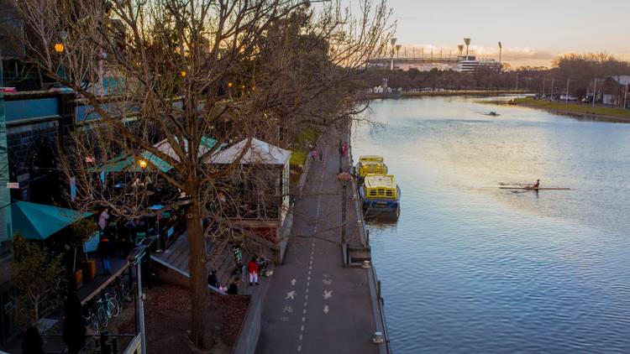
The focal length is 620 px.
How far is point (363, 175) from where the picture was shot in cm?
4716

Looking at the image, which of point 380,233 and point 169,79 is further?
point 380,233

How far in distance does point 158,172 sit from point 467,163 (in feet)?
163

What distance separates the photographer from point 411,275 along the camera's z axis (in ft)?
91.7

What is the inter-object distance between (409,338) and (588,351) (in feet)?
19.9

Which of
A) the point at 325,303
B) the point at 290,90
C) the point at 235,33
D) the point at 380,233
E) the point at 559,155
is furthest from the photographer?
the point at 559,155

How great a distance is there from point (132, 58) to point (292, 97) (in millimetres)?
3725

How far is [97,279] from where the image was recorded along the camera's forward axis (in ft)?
55.7

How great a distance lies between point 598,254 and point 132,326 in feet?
82.5

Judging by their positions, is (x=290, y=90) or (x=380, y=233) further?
(x=380, y=233)

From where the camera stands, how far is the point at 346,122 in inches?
1262

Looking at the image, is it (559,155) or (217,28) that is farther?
(559,155)

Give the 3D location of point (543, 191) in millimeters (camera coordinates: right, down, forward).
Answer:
(17146, 1105, 46906)

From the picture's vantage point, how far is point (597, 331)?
22812 mm

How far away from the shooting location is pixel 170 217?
22.7 metres

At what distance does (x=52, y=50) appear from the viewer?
664 inches

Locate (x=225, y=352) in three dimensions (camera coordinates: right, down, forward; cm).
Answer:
(-212, 418, 1481)

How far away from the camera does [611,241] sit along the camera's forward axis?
111 ft

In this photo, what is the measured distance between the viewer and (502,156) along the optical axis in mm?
65375

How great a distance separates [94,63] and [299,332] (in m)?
9.55

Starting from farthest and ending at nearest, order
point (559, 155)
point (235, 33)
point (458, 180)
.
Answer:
point (559, 155), point (458, 180), point (235, 33)

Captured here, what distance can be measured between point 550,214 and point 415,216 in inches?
353

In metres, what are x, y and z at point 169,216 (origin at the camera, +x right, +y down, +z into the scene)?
(-5.40, 1.45, 23.11)
